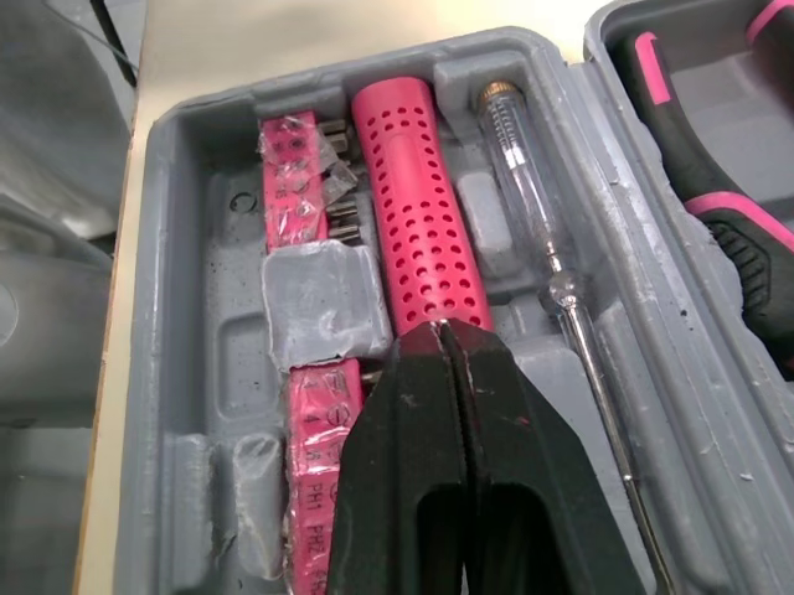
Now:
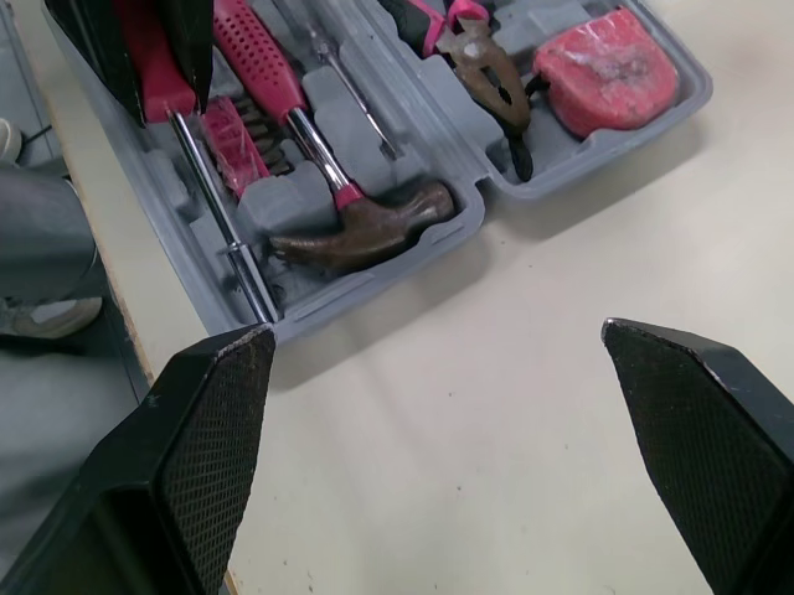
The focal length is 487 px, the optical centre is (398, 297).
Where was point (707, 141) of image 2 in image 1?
out of view
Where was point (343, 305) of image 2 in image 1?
out of view
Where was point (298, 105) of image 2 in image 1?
hidden
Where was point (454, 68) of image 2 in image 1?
out of view
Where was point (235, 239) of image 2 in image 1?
out of view
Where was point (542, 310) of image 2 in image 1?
out of view
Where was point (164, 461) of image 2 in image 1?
on the gripper
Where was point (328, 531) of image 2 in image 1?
out of view
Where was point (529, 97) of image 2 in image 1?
out of view
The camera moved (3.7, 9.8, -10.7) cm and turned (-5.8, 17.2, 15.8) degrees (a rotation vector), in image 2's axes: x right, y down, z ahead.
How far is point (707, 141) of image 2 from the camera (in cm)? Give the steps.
In image 1: out of view, so can't triangulate
Estimated depth ≈ 22.2 cm
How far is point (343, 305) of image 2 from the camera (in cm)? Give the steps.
In image 1: out of view, so can't triangulate
Estimated depth ≈ 17.7 cm
